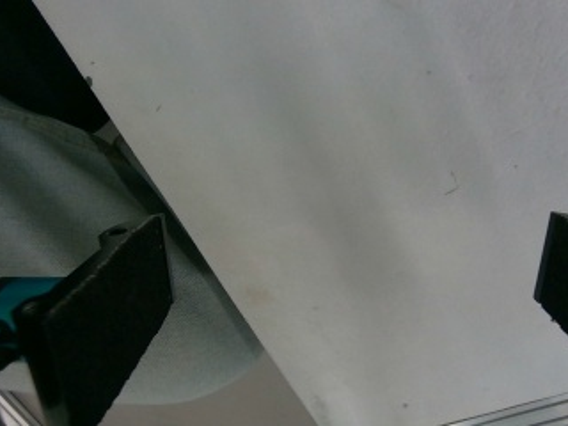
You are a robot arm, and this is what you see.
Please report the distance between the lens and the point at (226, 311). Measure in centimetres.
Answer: 18.6 cm
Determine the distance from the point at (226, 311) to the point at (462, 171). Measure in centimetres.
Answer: 12.2 cm
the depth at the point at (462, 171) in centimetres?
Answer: 12.8 cm
